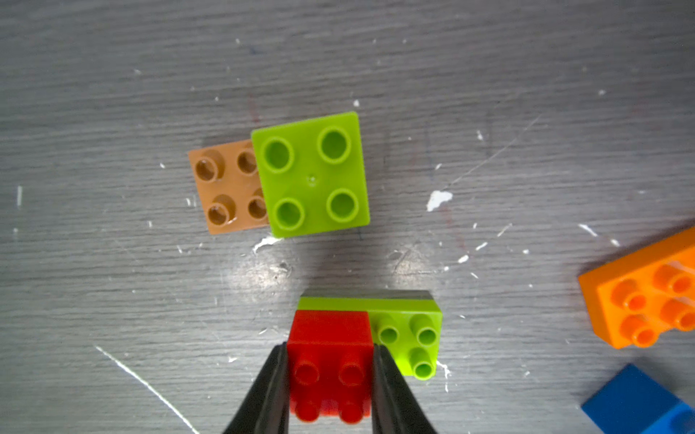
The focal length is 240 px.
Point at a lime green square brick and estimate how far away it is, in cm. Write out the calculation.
Pixel: (310, 174)
Edge pixels: (262, 186), (364, 167)
Size in pixels = sqrt((364 - 262)^2 + (186 - 167)^2) = 104 px
Real size ≈ 2.9 cm
Depth = focal length * real size / size in pixels = 240 * 2.9 / 104 = 6.7 cm
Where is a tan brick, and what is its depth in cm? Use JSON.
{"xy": [225, 188], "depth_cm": 9.1}
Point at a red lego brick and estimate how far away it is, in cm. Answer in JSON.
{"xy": [330, 338], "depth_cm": 8.7}
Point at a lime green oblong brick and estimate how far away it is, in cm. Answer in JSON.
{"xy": [408, 330], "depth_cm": 10.2}
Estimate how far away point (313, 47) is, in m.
0.088
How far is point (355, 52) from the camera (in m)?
0.088
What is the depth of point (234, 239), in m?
0.106
